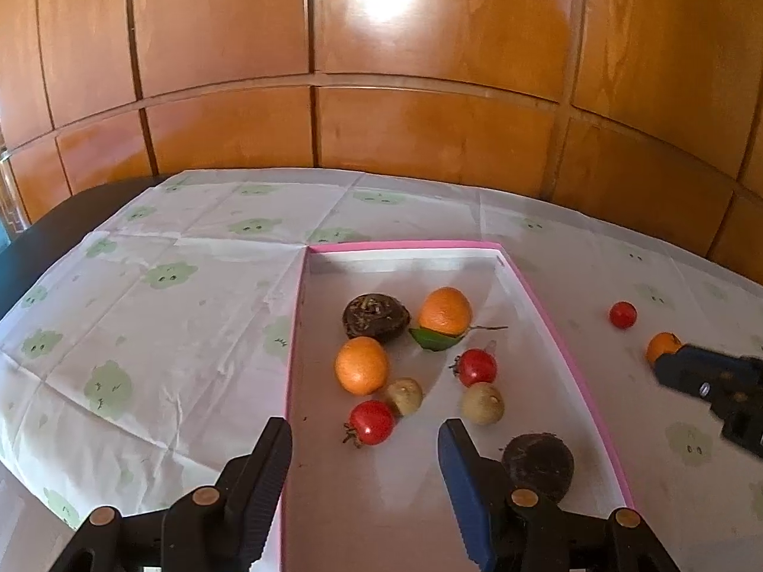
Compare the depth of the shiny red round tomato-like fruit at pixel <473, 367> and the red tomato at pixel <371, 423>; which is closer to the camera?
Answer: red tomato
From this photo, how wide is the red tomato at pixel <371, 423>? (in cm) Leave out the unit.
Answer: 2.6
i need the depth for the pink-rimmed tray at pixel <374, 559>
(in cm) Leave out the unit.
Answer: 16.4
